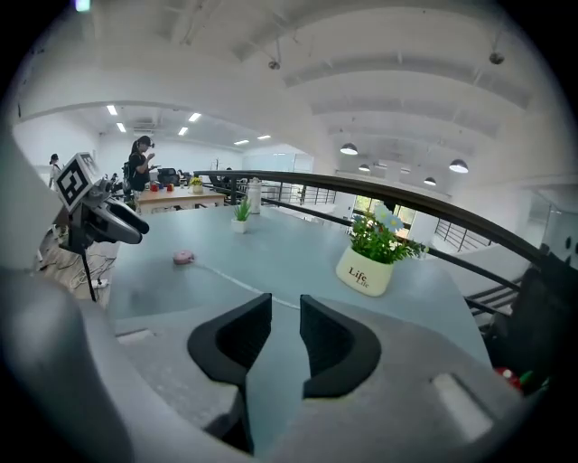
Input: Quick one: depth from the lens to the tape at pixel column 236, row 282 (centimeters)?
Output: 24.9 cm
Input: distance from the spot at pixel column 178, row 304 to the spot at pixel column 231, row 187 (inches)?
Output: 56.8 in
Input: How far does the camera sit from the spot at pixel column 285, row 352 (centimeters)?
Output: 14.0 cm
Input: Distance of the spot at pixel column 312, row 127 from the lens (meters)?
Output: 4.030 m
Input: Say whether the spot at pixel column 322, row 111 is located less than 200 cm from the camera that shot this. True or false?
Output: false
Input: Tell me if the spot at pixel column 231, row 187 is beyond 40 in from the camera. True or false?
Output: true
